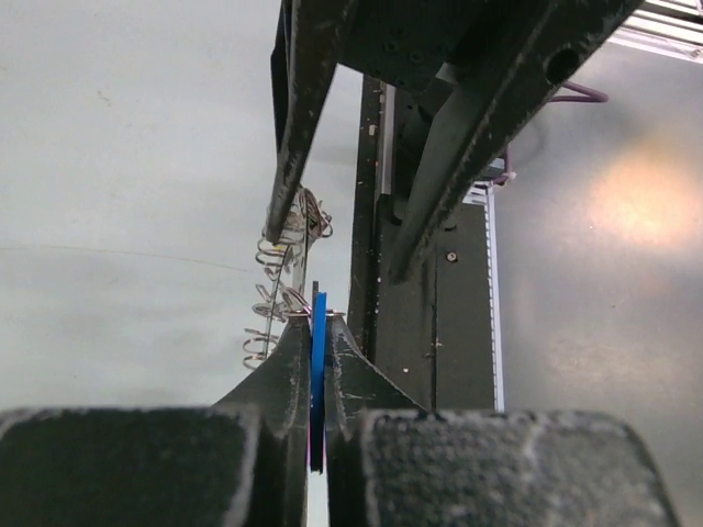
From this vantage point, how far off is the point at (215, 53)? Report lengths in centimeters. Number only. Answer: 53.4
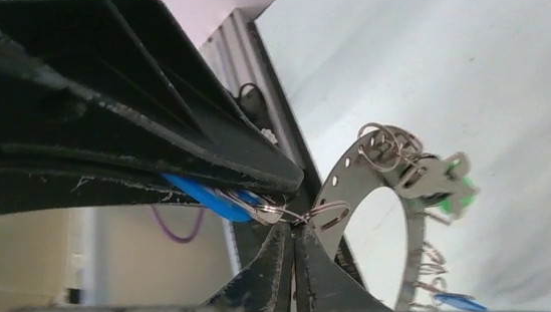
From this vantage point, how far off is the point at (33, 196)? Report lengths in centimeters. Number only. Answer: 10.6
